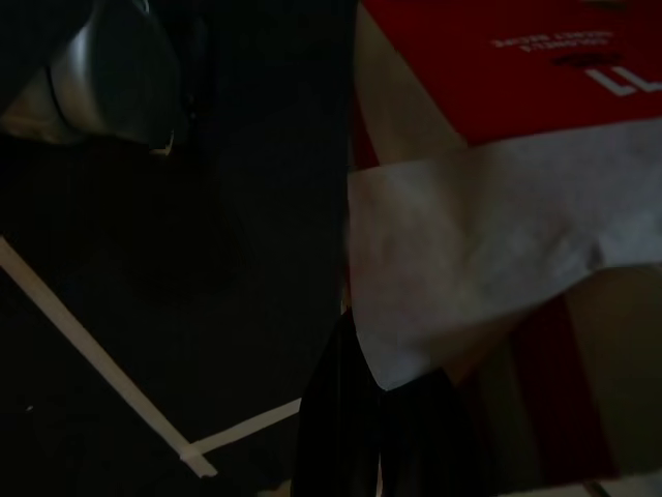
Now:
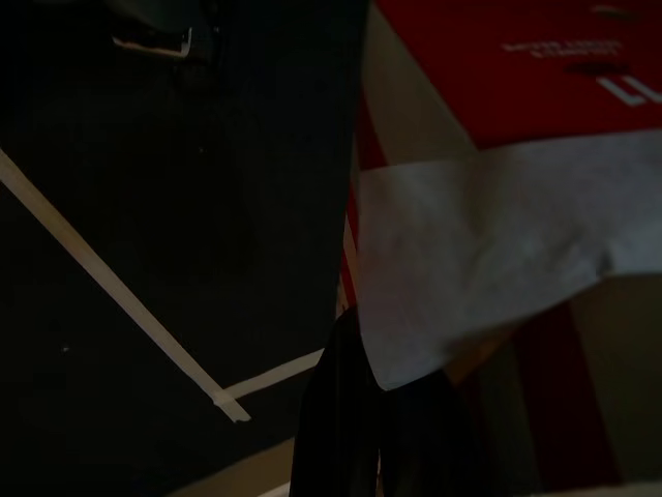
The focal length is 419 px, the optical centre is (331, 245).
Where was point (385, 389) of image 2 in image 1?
on the gripper
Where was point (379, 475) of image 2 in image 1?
on the gripper
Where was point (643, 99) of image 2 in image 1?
on the gripper
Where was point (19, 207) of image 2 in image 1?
out of view
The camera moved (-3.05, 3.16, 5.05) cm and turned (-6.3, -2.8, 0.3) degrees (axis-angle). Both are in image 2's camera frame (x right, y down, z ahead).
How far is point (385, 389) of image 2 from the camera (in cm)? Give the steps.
Same point in image 1: it moves with the camera, so can't triangulate
Depth by eye ≈ 7.1 cm
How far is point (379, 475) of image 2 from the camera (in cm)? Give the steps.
Same point in image 1: it moves with the camera, so can't triangulate
Depth by eye ≈ 6.9 cm
